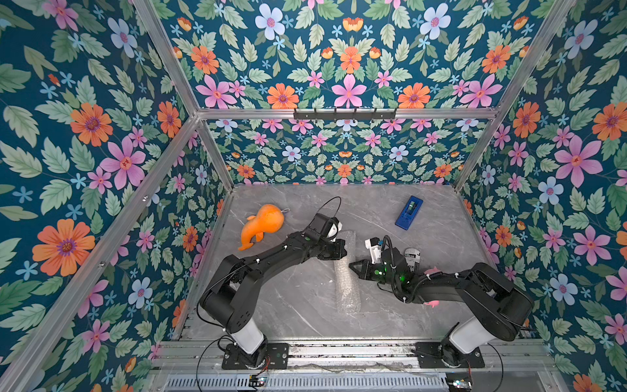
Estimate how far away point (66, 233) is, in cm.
51.2
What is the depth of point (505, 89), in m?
0.892
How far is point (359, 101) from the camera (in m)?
0.925
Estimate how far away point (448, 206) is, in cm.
114.2
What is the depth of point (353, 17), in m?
0.716
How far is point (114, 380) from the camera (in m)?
0.619
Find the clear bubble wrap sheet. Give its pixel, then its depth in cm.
(348, 294), 81.4 cm
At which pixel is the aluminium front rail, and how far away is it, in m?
(169, 355), 0.768 m
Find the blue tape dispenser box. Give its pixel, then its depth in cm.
(404, 220), 102.5 cm
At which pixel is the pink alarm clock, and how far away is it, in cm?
(433, 303), 84.9 cm
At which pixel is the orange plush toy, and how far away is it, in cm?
(269, 218), 99.9 cm
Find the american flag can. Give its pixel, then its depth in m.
(412, 255), 0.941 m
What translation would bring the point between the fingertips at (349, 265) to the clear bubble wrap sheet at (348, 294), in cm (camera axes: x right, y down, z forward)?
-0.7, 8.6, -6.2
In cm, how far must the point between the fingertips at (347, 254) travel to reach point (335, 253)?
10.3
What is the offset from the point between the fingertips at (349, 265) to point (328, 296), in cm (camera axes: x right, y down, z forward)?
-7.8, 11.7, 0.1
